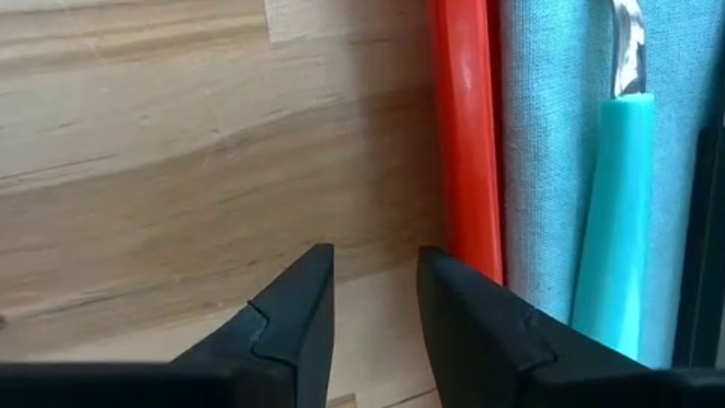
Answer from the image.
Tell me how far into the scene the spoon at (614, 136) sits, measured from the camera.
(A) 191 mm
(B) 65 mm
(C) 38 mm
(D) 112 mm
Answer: D
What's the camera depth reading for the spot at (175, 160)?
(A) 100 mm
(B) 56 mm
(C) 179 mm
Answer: A
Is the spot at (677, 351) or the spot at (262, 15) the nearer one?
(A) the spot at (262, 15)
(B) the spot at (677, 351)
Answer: A
